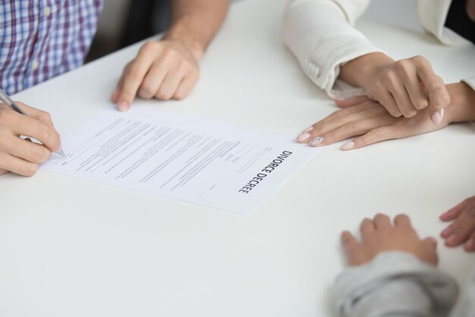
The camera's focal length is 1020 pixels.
the document on table at [181, 157] overall length - 28 centimeters
